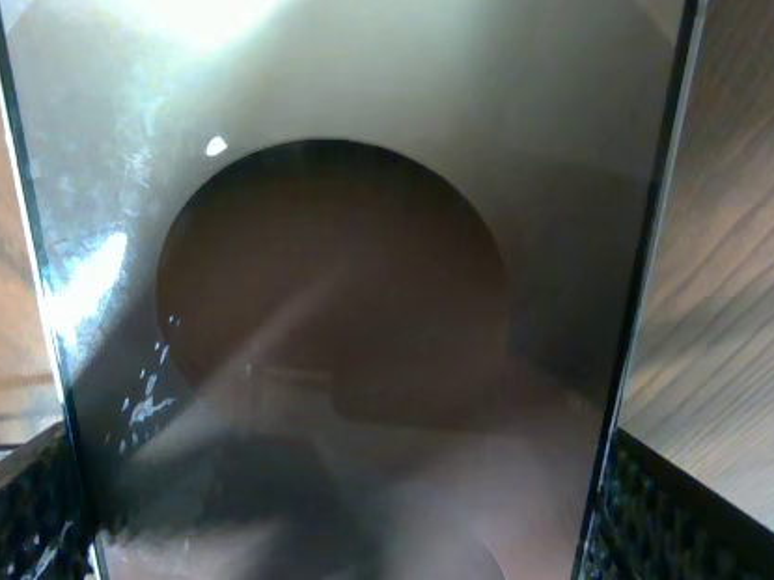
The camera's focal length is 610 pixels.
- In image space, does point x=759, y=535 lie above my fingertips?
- Nope.
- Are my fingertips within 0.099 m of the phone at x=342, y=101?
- Yep.
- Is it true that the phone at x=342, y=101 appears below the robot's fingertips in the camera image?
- Nope.
